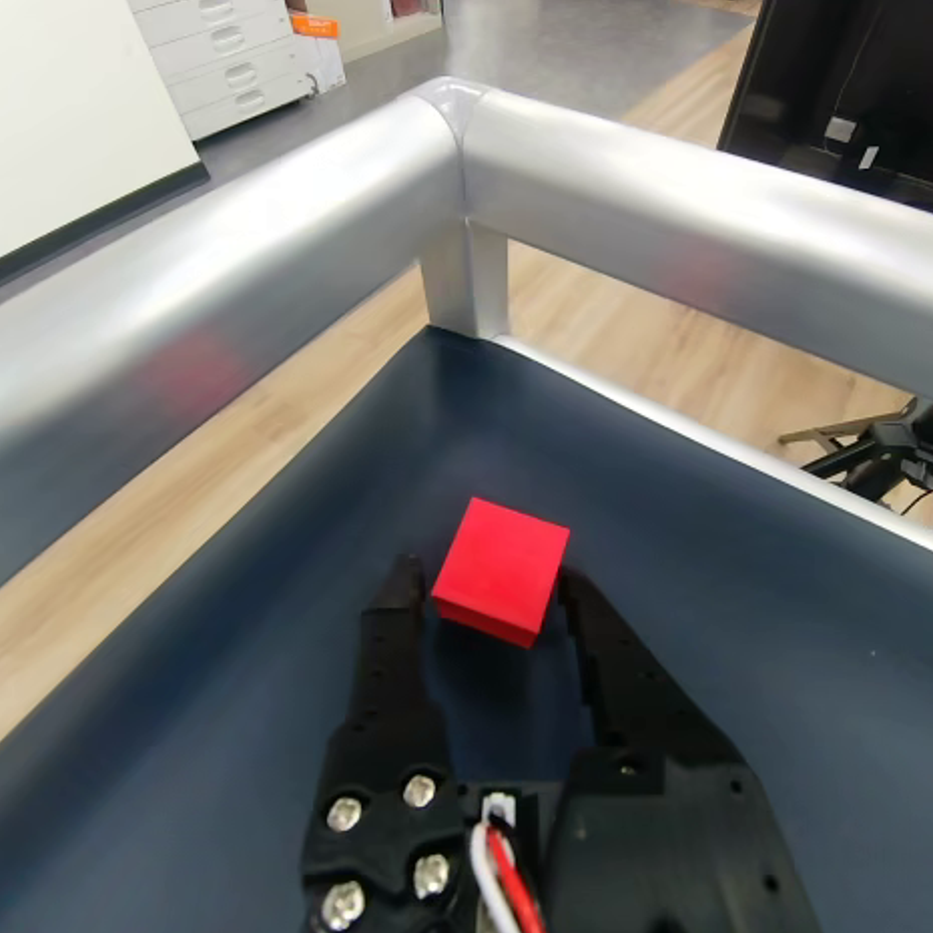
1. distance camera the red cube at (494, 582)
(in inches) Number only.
5.8
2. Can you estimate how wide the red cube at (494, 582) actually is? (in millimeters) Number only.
33
